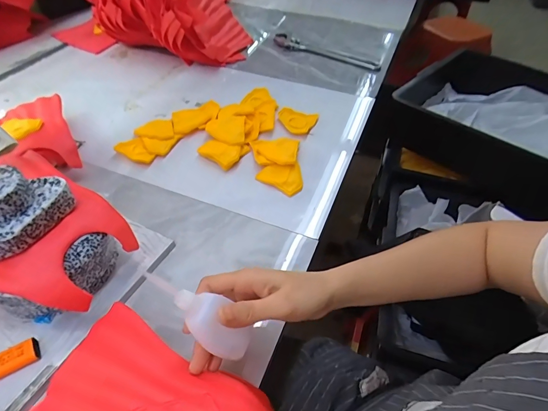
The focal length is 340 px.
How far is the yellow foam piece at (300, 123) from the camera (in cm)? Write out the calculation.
Endpoints: (277, 113), (317, 122)
True size ≈ 7.8 cm
Apparent size = √((317 - 277)² + (122 - 113)²) = 41 px
Distance from the camera = focal length × true size / apparent size = 340 × 7.8 / 41 = 64.7 cm
